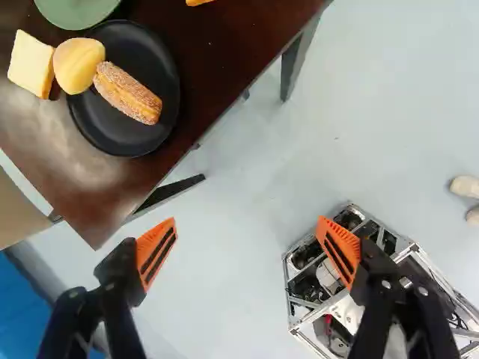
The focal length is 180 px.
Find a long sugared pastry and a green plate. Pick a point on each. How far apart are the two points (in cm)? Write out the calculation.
Long sugared pastry: pixel (128, 94), depth: about 31.0 cm
Green plate: pixel (74, 10), depth: about 33.5 cm
Difference in the image plane: about 24.0 cm
Depth difference = 33.5 - 31.0 = 2.5 cm
Distance = sqrt(difference in the image plane^2 + depth difference^2) = sqrt(24.0^2 + 2.5^2) = 24.1 cm
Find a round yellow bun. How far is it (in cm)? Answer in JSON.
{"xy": [77, 64], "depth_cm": 31.4}
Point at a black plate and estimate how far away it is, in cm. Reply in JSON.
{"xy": [163, 78], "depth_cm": 34.4}
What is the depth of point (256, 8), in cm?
30.8
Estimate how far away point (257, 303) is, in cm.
135.2
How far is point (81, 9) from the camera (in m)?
0.33
